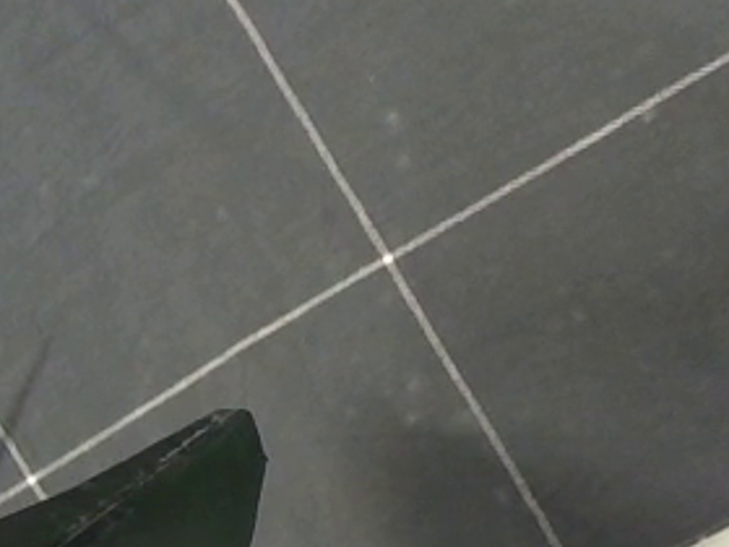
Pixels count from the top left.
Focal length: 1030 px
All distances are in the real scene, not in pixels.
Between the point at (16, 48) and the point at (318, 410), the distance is 0.094 m.
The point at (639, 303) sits 0.182 m from the camera.
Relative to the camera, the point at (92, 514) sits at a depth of 0.107 m.
